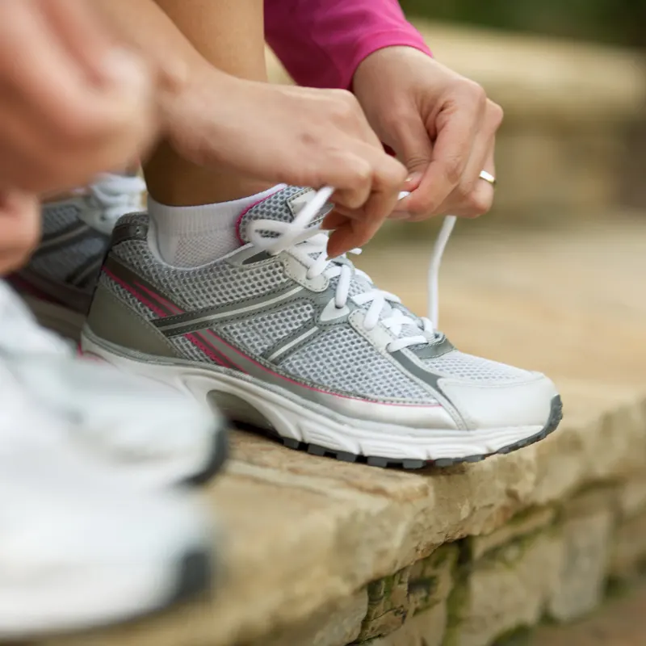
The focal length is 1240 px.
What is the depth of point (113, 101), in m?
0.412
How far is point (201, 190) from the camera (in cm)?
67.2
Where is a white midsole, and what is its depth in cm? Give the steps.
Location: (317, 418)
Endpoints: (81, 347), (534, 434)
Span in the image = √((534 − 81)² + (434 − 347)²) = 461 px
Real span ≈ 24.4 cm
Depth = focal length × real span ÷ span in the image = 1240 × 24.4 ÷ 461 = 65.6 cm
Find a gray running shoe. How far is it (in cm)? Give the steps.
Location: (308, 346)
Endpoints: (104, 271), (547, 433)
Span in the image = √((547 − 104)² + (433 − 271)²) = 472 px
Real span ≈ 25.4 cm
Depth = focal length × real span ÷ span in the image = 1240 × 25.4 ÷ 472 = 66.7 cm
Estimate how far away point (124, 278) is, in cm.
69.8
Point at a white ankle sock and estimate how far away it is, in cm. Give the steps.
Location: (199, 228)
Endpoints: (157, 241), (283, 186)
Span in the image = √((283 − 157)² + (241 − 186)²) = 137 px
Real span ≈ 7.5 cm
Depth = focal length × real span ÷ span in the image = 1240 × 7.5 ÷ 137 = 67.9 cm
